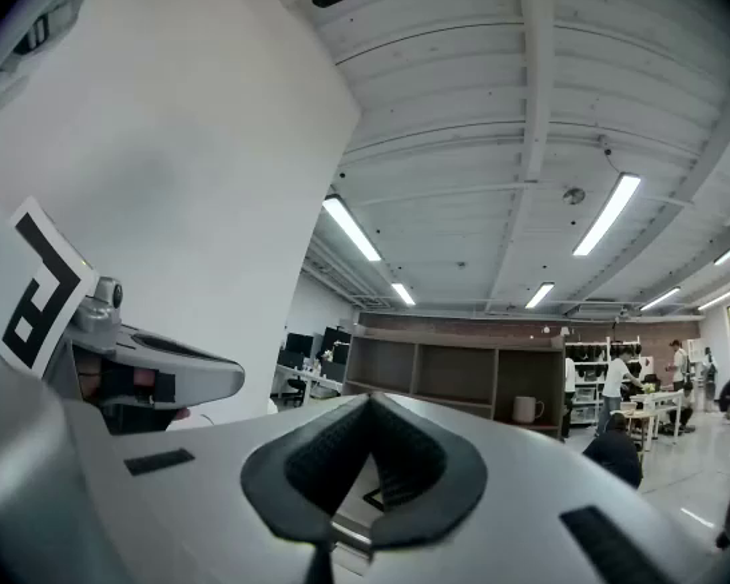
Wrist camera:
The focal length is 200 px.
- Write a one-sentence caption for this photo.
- A gripper's dark jaws point toward a cubby shelf holding a mug in a bright, busy workshop.
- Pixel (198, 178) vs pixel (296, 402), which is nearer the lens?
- pixel (198, 178)
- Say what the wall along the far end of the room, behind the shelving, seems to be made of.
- Reddish-brown brick
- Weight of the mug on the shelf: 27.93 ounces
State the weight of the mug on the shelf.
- 27.93 ounces
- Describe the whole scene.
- A wide-angle view looks over a grey gripper with dark jaws toward a shelf unit with open compartments, one of which holds a pale mug. Another gripper-like device with a black-and-white marker is at the left, in front of a large pale wall. Behind the shelf is a large room with a white ceiling, strip lights, desks with monitors, and people near tables on the right.
